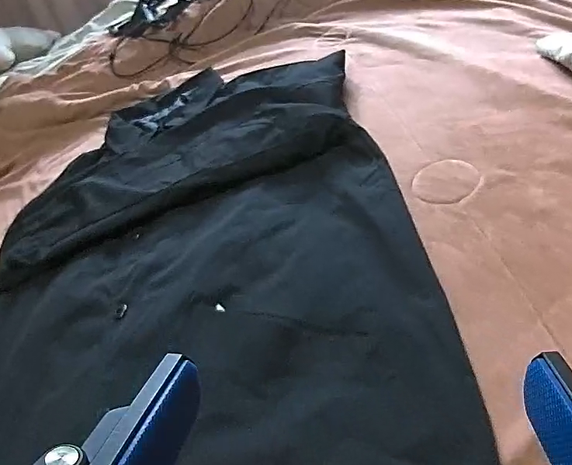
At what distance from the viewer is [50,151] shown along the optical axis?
2.646 feet

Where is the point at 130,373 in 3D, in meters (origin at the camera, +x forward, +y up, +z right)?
(0.336, -0.104, -0.119)

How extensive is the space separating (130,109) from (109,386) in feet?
1.596

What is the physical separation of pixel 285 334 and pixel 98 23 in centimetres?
124.6

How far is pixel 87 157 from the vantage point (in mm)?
654

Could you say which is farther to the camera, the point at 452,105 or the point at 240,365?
the point at 452,105

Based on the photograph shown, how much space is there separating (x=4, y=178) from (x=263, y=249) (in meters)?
0.689

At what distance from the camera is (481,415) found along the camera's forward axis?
22.0cm

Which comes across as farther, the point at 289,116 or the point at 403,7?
the point at 403,7

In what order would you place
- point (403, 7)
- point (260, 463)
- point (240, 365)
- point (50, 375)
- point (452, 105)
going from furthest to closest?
point (403, 7) → point (452, 105) → point (50, 375) → point (240, 365) → point (260, 463)

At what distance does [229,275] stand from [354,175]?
13.5 cm

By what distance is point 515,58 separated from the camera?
46.4 cm

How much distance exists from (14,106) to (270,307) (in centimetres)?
84.1

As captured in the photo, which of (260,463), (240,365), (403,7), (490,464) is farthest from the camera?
(403,7)

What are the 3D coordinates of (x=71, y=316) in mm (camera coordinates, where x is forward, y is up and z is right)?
(418, -78, -205)

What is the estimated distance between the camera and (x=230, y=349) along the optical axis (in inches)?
12.59

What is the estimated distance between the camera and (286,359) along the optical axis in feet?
0.988

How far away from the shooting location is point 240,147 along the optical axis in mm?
475

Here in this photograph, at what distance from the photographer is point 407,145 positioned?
0.425 metres

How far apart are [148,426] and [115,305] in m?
0.345

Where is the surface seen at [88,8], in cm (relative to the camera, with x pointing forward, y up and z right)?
(149.8, 79.3, -74.4)

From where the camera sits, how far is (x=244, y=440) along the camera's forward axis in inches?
10.52

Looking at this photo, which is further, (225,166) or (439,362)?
(225,166)
